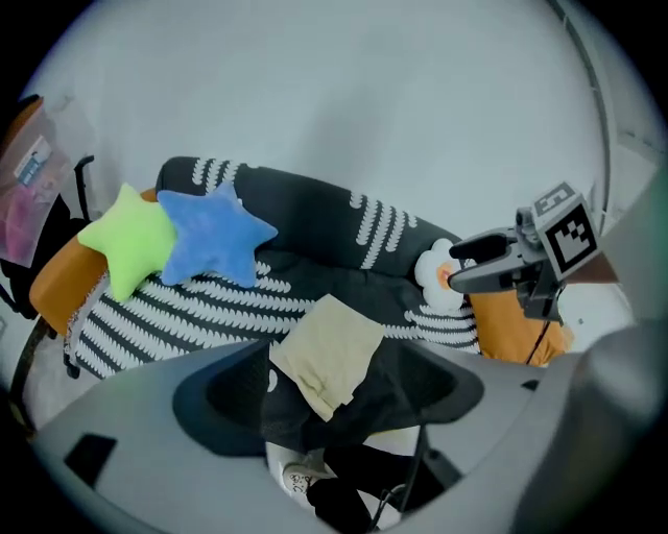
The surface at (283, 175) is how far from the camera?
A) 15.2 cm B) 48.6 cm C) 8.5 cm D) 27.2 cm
B
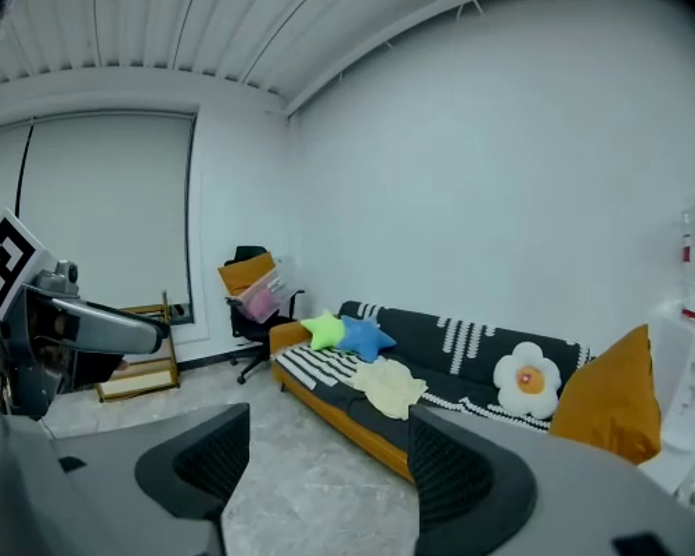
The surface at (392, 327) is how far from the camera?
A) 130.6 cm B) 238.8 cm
A
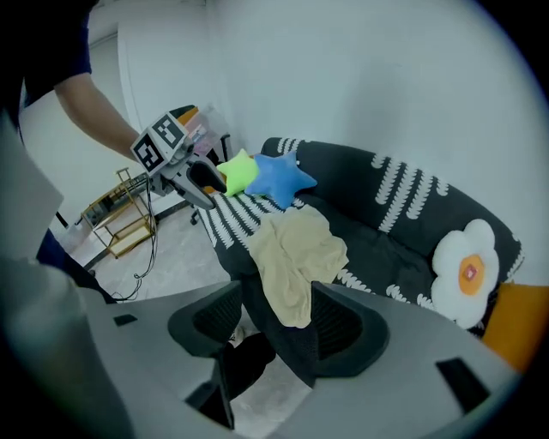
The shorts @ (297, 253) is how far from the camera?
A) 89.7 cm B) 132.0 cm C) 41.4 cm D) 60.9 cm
C
